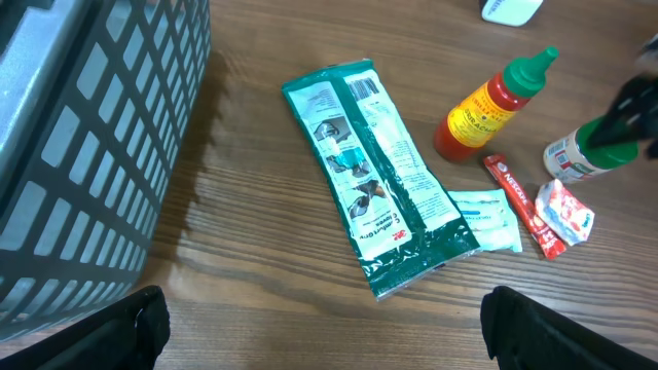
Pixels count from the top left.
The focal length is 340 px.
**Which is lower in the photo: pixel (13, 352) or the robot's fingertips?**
Pixel (13, 352) is lower in the photo.

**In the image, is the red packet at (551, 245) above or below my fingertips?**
In the image, the red packet at (551, 245) is above the fingertips.

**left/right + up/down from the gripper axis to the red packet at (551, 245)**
Go 0.286m right and 0.186m down.

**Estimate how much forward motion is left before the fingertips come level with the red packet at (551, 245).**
Roughly 0.281m.

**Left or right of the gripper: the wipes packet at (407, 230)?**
Hmm, right.

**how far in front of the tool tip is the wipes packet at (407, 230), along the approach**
0.245m forward.

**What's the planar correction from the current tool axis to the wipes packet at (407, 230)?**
Move the gripper 0.087m right and 0.139m down.

